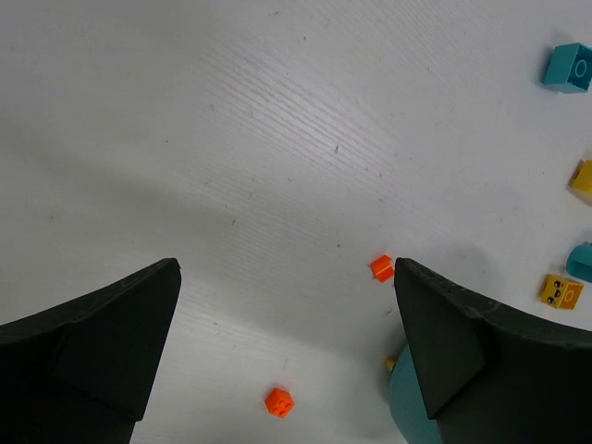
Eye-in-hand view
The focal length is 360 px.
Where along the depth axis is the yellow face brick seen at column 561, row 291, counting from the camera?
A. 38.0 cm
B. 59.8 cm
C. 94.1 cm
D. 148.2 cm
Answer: A.
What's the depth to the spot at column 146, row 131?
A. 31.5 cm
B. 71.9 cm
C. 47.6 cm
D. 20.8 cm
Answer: D.
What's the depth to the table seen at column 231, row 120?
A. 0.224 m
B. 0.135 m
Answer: A.
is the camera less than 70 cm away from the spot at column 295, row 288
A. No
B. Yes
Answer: B.
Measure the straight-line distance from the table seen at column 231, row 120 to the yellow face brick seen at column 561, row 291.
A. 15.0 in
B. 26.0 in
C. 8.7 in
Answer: A.
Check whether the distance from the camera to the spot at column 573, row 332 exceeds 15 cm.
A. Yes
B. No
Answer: B.
